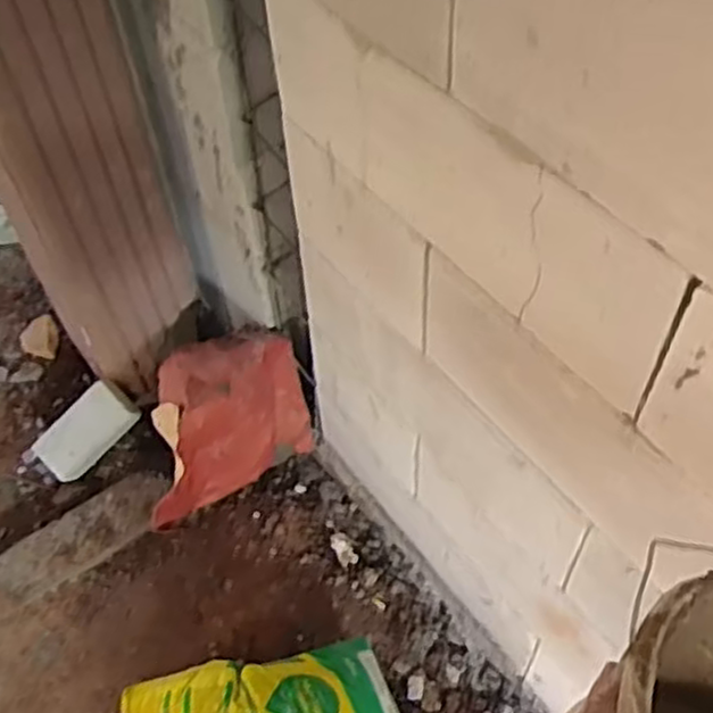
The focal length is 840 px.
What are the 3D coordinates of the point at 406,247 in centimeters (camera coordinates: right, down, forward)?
(5.8, -12.8, 100.2)

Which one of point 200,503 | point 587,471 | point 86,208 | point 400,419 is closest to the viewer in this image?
point 587,471

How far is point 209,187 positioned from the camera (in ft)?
5.04

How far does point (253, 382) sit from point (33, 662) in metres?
0.67

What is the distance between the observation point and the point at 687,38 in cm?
53.8

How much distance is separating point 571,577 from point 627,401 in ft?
1.21

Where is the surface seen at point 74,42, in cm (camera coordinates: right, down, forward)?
(-41.9, -46.4, 125.6)

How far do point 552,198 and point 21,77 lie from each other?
86.9cm

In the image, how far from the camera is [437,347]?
3.536ft

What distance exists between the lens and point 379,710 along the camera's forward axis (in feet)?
4.43

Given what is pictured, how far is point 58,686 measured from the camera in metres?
1.50

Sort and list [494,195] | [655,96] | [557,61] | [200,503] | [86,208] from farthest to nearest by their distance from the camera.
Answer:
[200,503] → [86,208] → [494,195] → [557,61] → [655,96]

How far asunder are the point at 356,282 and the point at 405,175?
1.005 ft

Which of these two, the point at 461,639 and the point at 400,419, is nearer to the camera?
the point at 400,419

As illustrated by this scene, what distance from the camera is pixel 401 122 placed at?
86.6cm

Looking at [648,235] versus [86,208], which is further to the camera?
[86,208]

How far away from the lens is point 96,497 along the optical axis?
5.678 feet

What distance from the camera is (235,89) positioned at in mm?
1256

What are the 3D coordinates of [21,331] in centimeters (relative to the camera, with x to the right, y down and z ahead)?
(-82.8, -6.1, 204.6)

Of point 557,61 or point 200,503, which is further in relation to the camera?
point 200,503

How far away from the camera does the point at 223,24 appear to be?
1.17 meters

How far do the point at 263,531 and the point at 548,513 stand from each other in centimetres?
79.2

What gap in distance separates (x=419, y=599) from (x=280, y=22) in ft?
3.52
